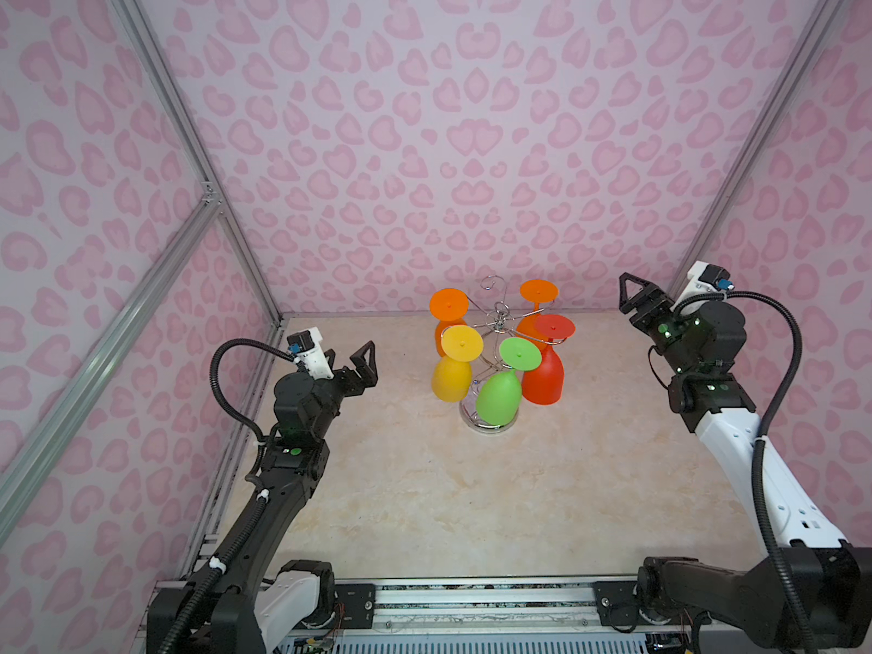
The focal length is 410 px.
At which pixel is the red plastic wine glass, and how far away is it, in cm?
(546, 382), 81.5 cm
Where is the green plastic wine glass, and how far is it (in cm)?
(519, 356), 70.1 cm
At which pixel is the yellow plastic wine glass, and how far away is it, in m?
(453, 369), 0.797 m
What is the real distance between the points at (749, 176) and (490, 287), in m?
0.648
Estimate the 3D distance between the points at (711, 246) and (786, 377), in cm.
61.0
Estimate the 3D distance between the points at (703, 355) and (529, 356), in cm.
25.4
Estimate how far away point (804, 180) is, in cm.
78.8
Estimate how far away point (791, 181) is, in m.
0.810
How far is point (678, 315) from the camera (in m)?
0.626
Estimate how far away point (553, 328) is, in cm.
74.1
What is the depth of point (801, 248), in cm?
79.8
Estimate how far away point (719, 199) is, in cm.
97.3
